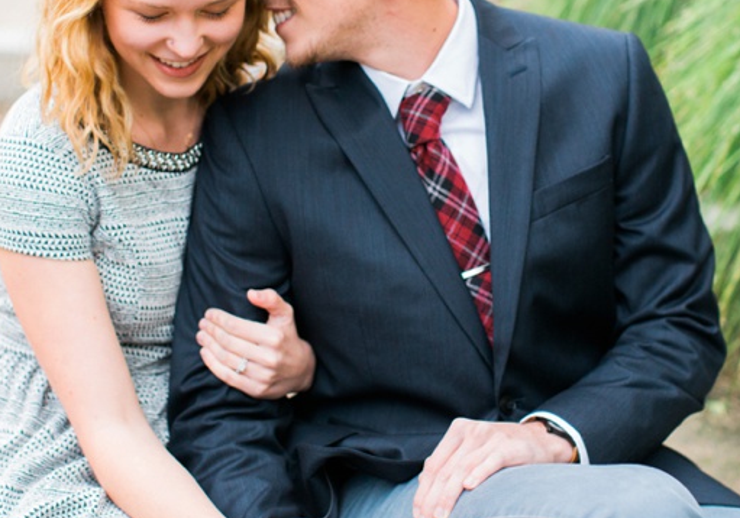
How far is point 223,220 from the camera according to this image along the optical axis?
2.18 m

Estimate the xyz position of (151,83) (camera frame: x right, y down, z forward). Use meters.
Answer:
(-0.40, -0.32, 2.12)

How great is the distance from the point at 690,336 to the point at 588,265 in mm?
232

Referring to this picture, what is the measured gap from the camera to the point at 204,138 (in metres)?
2.27

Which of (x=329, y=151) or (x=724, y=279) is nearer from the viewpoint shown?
(x=329, y=151)

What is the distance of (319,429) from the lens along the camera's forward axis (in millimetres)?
2248

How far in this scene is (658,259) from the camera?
2.23m

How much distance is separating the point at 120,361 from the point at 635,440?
0.92 m

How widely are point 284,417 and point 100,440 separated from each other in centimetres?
37

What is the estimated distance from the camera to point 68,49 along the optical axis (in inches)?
79.2

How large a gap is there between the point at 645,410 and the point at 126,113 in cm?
108

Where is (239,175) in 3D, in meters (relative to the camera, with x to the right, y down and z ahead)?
(-0.24, -0.15, 2.18)

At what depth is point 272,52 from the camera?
2562mm

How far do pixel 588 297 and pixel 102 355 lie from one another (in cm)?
90

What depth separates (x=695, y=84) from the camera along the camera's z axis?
324cm

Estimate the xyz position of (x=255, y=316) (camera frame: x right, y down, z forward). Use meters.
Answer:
(-0.21, 0.11, 2.21)

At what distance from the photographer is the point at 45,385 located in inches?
87.6

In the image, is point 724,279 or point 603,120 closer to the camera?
point 603,120

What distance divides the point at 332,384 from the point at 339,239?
0.97ft

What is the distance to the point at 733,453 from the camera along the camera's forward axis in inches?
130

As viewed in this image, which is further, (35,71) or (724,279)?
(724,279)
